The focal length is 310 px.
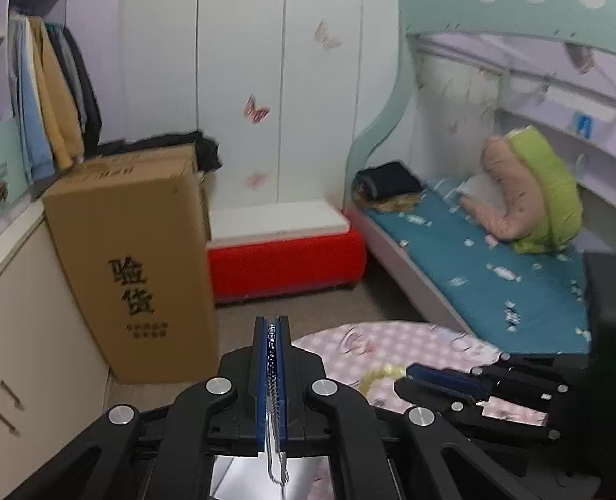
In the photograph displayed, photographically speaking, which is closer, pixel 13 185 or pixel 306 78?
pixel 13 185

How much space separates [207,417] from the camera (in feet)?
0.220

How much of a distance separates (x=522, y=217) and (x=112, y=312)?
5.726 feet

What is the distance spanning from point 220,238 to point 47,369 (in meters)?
0.888

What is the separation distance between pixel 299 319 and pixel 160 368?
0.680m

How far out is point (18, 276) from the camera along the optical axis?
50.3 centimetres

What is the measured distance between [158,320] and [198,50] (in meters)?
1.143

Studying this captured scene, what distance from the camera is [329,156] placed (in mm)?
1601

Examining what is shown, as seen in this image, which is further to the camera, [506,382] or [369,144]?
[369,144]

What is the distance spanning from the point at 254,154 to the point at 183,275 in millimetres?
819

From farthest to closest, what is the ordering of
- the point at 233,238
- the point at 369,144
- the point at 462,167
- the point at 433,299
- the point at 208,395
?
the point at 462,167
the point at 369,144
the point at 233,238
the point at 433,299
the point at 208,395

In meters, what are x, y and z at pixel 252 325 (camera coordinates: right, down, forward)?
(-0.254, 0.351, 1.407)

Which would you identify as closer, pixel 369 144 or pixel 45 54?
pixel 45 54

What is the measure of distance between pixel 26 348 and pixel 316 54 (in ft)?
5.241

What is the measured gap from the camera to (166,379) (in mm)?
1074

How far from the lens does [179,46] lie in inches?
42.47

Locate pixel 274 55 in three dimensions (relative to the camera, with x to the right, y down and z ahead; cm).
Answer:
(-13.5, -89.9, 124.2)

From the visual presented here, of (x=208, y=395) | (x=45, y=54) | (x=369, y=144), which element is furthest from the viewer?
(x=369, y=144)

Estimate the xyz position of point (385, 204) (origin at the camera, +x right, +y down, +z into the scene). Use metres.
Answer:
(0.384, -0.221, 1.504)

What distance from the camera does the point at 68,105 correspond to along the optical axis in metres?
0.726

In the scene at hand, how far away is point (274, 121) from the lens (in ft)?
4.649

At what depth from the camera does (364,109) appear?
4.962ft

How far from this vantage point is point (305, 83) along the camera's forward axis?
4.454ft
